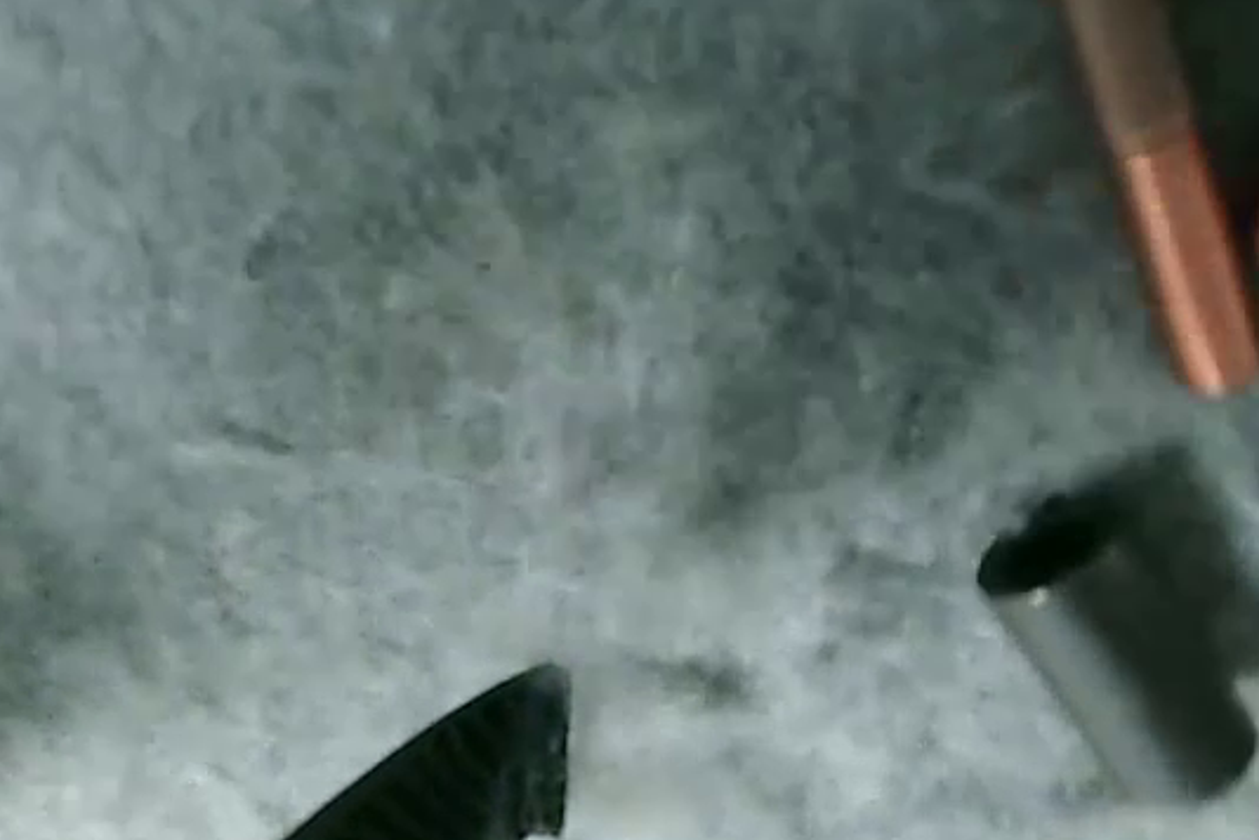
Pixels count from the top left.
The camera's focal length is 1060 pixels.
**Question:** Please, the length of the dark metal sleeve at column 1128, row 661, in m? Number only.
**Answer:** 0.040

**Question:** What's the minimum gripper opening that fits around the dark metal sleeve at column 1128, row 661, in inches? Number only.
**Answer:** 0.7

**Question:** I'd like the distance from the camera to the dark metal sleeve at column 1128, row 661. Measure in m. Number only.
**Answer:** 0.125

